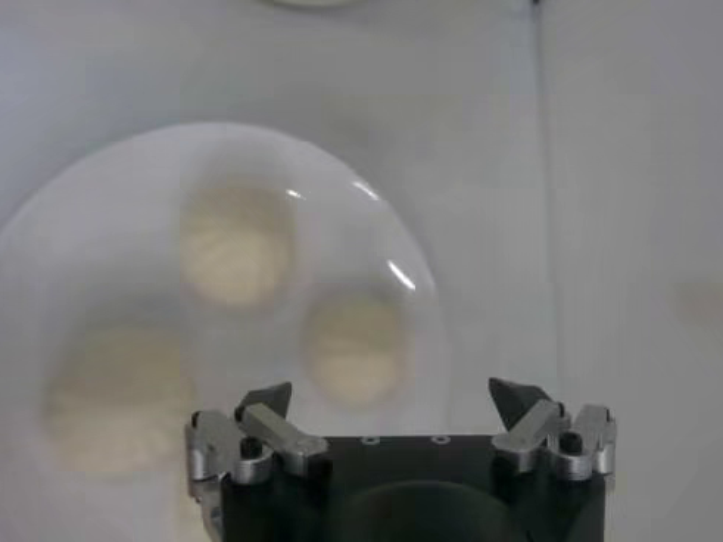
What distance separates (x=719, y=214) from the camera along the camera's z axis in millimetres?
386

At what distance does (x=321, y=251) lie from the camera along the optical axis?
371mm

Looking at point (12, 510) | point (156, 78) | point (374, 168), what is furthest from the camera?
point (374, 168)

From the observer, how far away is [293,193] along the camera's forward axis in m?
0.363

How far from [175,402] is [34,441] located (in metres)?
0.075

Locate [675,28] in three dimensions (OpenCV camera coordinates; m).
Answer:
(0.284, -0.219, 0.432)

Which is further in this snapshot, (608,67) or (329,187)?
(608,67)

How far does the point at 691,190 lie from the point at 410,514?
1.347 ft

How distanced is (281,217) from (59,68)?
167mm

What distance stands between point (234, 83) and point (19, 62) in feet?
0.433

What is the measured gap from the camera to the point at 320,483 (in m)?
0.143

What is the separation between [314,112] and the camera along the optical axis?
0.394 m

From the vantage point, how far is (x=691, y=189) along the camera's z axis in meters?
0.407

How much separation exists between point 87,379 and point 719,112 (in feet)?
1.673

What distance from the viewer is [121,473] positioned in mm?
288

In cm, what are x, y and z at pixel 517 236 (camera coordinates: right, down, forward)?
(15.7, -3.5, 48.5)

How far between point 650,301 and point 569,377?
0.113 metres

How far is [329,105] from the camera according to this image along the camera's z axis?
1.316ft

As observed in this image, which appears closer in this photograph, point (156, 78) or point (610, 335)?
point (156, 78)

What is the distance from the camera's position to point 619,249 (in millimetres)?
456

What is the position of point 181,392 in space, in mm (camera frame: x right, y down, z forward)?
(-115, 78, 311)

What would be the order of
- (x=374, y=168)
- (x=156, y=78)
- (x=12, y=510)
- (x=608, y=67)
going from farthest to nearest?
1. (x=608, y=67)
2. (x=374, y=168)
3. (x=156, y=78)
4. (x=12, y=510)

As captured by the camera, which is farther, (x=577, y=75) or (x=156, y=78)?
(x=577, y=75)
